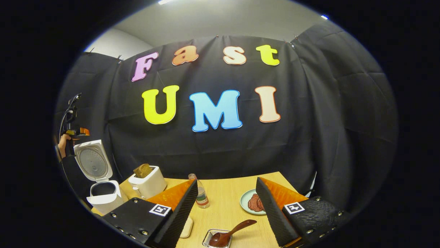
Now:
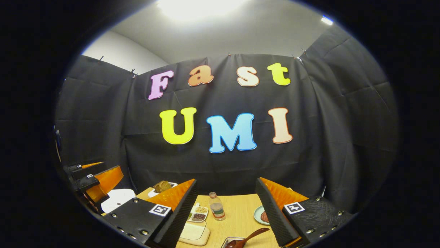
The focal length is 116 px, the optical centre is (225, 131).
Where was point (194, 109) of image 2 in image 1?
[177, 87]
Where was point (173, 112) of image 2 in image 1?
[155, 91]
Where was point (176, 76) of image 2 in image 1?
[161, 57]
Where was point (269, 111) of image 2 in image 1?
[256, 89]
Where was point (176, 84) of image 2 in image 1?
[160, 64]
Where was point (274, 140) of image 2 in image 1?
[261, 118]
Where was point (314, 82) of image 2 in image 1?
[305, 65]
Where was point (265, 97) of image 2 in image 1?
[252, 76]
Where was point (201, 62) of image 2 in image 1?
[187, 43]
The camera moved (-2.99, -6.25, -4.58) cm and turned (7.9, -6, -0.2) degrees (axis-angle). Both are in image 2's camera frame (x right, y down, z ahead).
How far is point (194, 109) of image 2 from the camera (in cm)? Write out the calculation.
Match in image 1: (177, 87)
Lens distortion: too large to triangulate
Estimated depth ≈ 85.7 cm
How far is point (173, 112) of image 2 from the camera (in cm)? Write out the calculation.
Match in image 1: (155, 91)
Lens distortion: too large to triangulate
Estimated depth ≈ 86.0 cm
